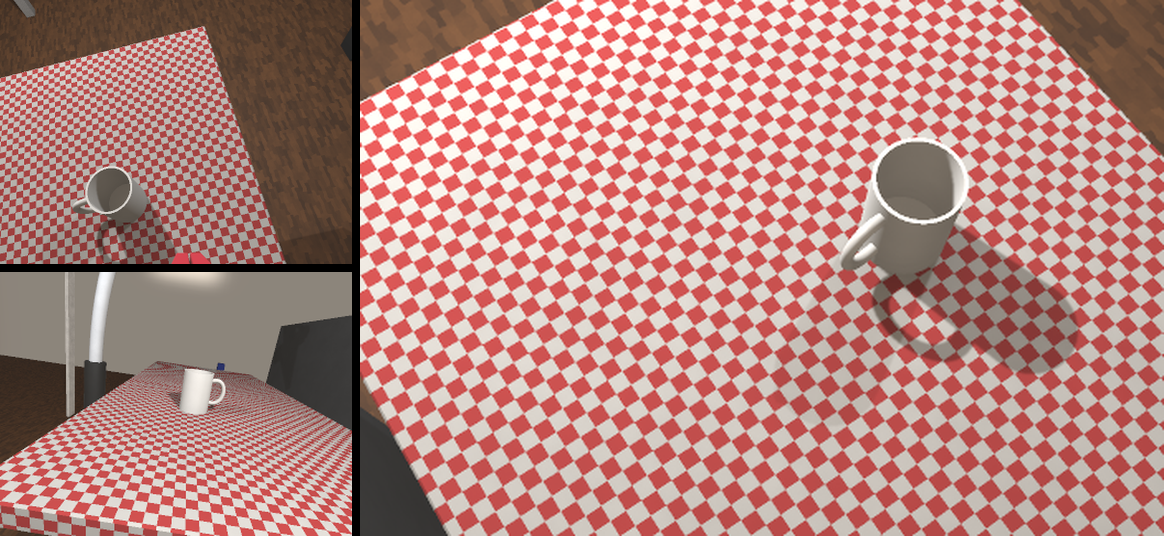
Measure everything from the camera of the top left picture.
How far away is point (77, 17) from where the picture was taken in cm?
187.1

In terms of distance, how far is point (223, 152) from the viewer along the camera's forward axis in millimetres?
492

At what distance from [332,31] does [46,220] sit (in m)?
1.705

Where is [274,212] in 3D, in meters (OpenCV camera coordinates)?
(0.428, 0.352, 1.188)

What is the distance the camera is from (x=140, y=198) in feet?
1.407

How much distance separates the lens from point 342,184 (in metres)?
1.204

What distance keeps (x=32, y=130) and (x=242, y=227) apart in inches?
17.76

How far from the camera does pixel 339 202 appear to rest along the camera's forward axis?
1.172 meters

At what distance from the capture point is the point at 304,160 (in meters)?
1.269

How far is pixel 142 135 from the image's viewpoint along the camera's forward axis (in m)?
0.528

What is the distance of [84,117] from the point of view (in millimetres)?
561

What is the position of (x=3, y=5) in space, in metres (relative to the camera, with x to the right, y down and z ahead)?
(-1.267, -0.927, 2.029)

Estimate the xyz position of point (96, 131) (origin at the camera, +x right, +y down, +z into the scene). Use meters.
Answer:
(-0.159, 0.000, 0.544)

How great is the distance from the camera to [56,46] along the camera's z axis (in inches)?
70.10
